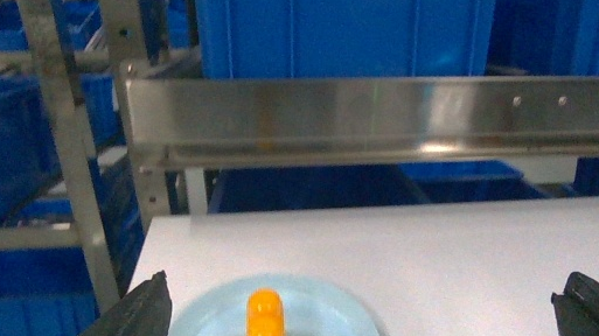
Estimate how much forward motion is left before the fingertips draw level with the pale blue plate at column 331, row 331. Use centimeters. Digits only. 22.7
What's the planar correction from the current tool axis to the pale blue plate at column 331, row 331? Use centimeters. right by 0.3 / down by 25.5
